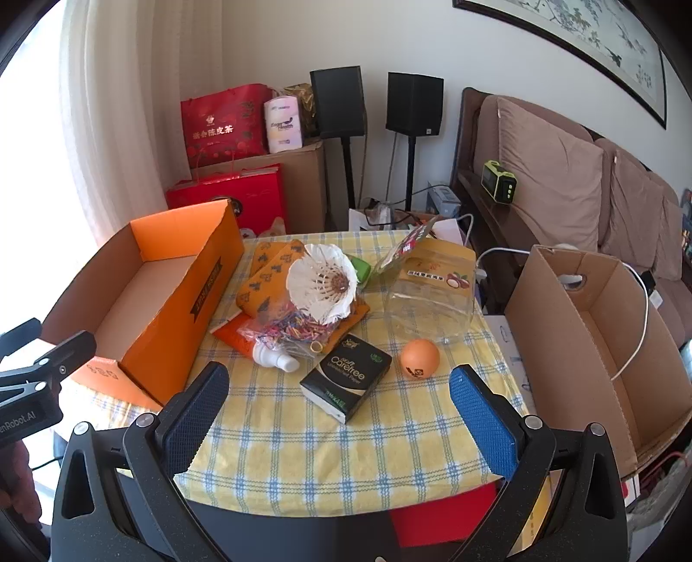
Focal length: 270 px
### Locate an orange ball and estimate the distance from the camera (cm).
<420, 358>, 22 cm

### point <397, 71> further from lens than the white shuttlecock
yes

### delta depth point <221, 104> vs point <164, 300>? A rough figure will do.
about 18 cm

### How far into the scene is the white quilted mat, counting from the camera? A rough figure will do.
white quilted mat not visible

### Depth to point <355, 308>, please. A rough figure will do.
about 29 cm

